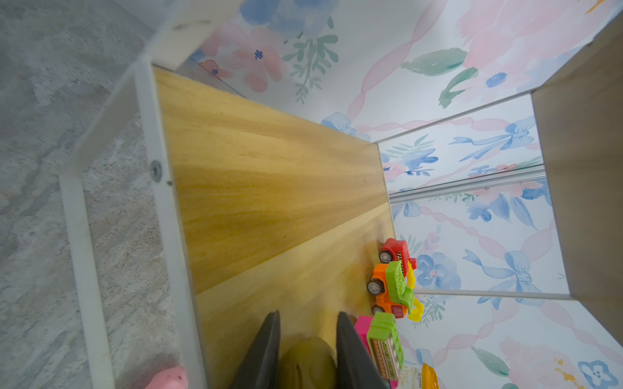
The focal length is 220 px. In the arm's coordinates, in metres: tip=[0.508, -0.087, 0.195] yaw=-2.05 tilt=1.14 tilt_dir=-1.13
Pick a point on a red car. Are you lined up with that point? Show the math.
Red car: at (394, 250)
Where the gripper would land if it went straight down: (144, 303)
Error right in the image ≈ 0.164 m
Error up in the image ≈ 0.046 m
Image right, in the arm's axes = (cos(yaw), sin(yaw)) = (cos(-2.05), sin(-2.05)) = (-0.461, -0.887)
Image up, in the arm's axes = (-sin(yaw), cos(yaw)) = (0.887, -0.461)
Move = error right * image right + error up * image up = 0.164 * (-0.461, -0.887) + 0.046 * (0.887, -0.461) = (-0.035, -0.167) m
Target = tip + move = (0.508, -0.087) + (-0.035, -0.167) = (0.473, -0.254) m
Distance to move = sqrt((-0.035)^2 + (-0.167)^2) = 0.171 m
Lined up (within 0.02 m)? 0.171 >= 0.02, so no
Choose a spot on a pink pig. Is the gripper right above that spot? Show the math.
Pink pig: at (172, 374)
Where the gripper would land if it went straight down: (144, 303)
Error right in the image ≈ 0.024 m
Error up in the image ≈ -0.053 m
Image right, in the arm's axes = (cos(yaw), sin(yaw)) = (cos(-2.05), sin(-2.05)) = (-0.461, -0.887)
Image up, in the arm's axes = (-sin(yaw), cos(yaw)) = (0.887, -0.461)
Move = error right * image right + error up * image up = 0.024 * (-0.461, -0.887) + (-0.053) * (0.887, -0.461) = (-0.058, 0.003) m
Target = tip + move = (0.508, -0.087) + (-0.058, 0.003) = (0.450, -0.084) m
Distance to move = sqrt((-0.058)^2 + 0.003^2) = 0.058 m
Lined up (within 0.02 m)? 0.058 >= 0.02, so no
